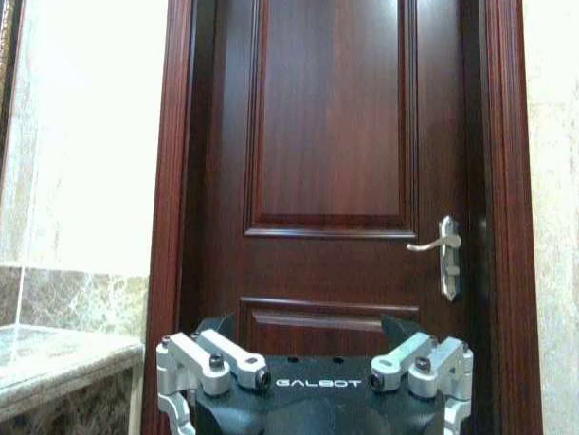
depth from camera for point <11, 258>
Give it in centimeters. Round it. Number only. 78
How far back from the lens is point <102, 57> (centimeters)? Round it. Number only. 85
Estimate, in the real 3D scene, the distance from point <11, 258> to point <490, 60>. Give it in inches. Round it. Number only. 46
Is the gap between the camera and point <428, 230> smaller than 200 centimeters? Yes
